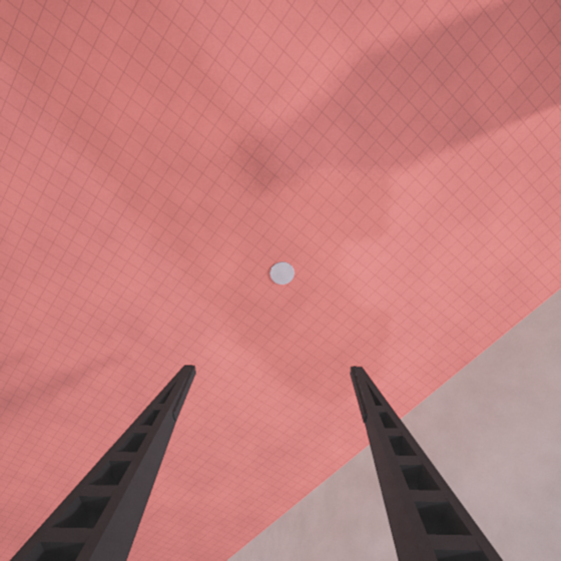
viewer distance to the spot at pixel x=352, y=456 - 315 mm
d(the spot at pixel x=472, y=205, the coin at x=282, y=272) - 143 mm
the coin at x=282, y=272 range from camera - 232 mm
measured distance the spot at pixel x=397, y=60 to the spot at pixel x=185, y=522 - 469 mm
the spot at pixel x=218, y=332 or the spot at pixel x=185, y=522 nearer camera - the spot at pixel x=218, y=332
